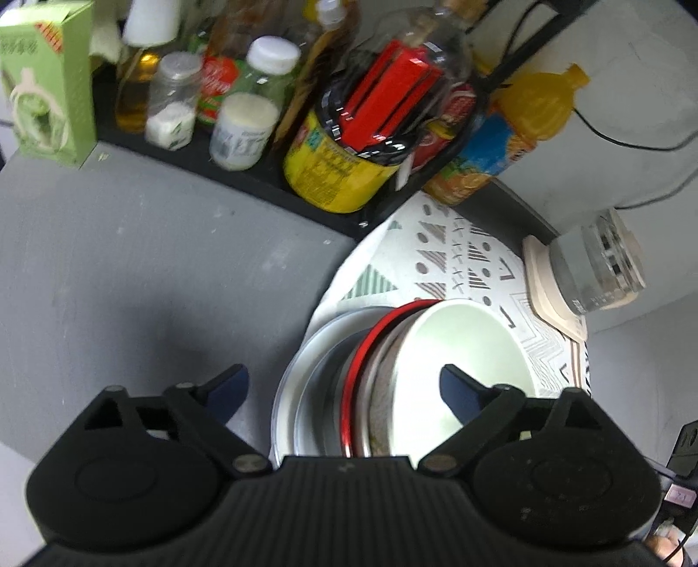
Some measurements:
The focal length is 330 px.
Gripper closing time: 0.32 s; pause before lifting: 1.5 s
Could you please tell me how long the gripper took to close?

The gripper took 0.32 s to close.

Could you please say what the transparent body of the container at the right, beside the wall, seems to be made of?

Clear glass or plastic

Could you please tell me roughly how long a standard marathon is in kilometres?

About 42 kilometres

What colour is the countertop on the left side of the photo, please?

Grey

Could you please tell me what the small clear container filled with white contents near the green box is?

It is a small jar or shaker holding something white.

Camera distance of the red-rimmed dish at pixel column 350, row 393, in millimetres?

Roughly 169 millimetres.

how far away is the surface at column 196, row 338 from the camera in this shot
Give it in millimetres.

Roughly 240 millimetres.

